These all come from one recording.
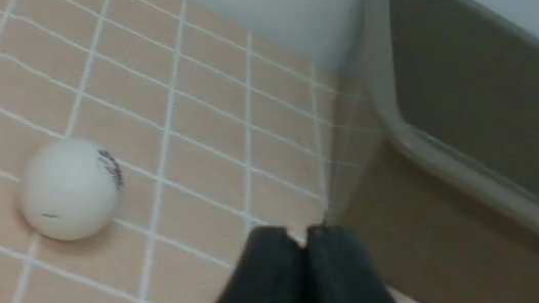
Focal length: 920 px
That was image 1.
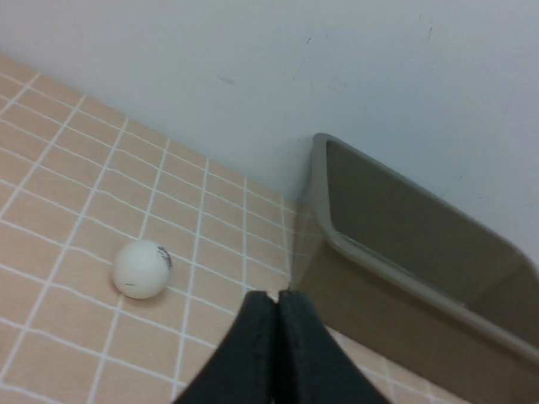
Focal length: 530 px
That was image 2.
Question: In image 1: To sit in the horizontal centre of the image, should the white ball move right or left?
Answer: right

